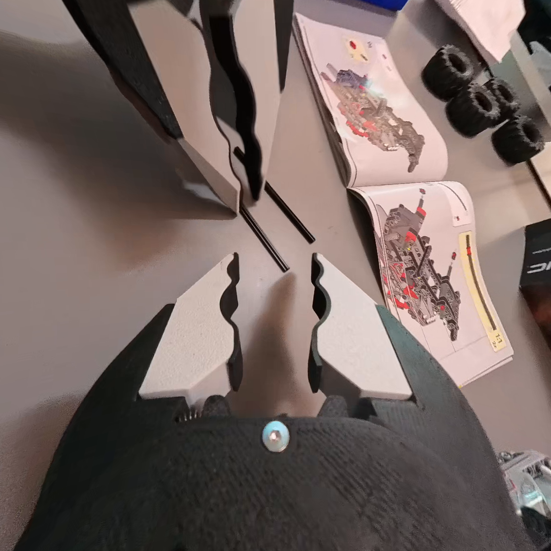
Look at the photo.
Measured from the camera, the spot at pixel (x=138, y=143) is 0.161 meters away.
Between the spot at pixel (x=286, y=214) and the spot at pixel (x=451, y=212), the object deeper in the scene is the spot at pixel (x=451, y=212).
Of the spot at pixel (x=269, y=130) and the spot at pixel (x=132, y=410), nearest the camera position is the spot at pixel (x=132, y=410).
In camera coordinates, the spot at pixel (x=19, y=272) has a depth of 0.124 meters.
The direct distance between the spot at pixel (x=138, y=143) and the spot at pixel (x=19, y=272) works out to 0.106 meters.
